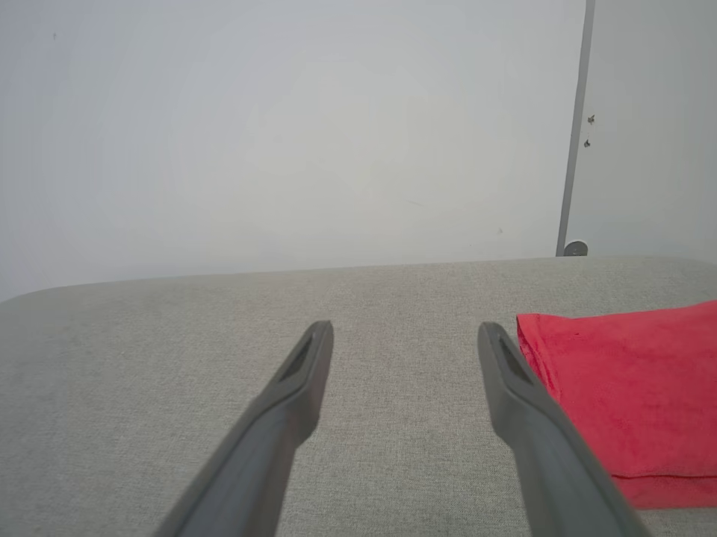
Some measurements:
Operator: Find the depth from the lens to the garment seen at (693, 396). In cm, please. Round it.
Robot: approx. 18 centimeters
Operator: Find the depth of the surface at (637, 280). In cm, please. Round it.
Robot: approx. 36 centimeters
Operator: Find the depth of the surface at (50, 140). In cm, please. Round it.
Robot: approx. 63 centimeters
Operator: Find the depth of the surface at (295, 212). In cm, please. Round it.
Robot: approx. 65 centimeters
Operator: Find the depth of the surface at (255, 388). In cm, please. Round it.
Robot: approx. 31 centimeters
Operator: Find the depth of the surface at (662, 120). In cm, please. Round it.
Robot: approx. 50 centimeters
